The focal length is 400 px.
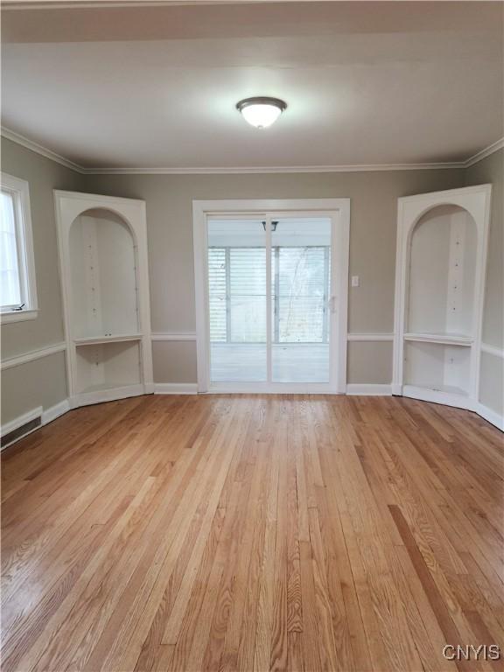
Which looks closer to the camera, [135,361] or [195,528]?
[195,528]

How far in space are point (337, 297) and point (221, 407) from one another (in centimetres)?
179

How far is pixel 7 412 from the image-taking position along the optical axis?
10.6 ft

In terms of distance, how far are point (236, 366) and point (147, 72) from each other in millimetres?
3686

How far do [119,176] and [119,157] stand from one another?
0.48 m

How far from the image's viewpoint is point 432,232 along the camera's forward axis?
433cm

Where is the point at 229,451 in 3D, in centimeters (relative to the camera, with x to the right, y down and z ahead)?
(-18, 92, 316)

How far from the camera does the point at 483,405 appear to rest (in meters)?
3.82

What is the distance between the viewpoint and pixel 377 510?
7.63ft

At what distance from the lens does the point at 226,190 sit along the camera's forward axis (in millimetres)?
4434

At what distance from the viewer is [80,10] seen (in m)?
1.26

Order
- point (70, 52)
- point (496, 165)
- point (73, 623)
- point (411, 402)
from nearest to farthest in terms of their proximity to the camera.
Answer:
point (73, 623) → point (70, 52) → point (496, 165) → point (411, 402)

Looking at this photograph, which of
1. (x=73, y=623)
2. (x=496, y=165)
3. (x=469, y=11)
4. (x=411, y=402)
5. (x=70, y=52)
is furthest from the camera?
(x=411, y=402)

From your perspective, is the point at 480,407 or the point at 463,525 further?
the point at 480,407

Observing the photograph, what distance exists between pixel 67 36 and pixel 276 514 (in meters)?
2.42

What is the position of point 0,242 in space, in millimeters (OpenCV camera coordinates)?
(-2077, -769, 3279)

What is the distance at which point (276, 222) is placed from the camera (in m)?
4.54

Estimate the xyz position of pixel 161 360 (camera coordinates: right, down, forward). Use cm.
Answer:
(-107, 28, 470)

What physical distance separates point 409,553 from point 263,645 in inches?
34.5

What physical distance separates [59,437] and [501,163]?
15.1 ft

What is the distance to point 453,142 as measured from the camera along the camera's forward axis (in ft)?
11.6

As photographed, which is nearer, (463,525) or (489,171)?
(463,525)

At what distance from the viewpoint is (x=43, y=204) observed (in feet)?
12.2
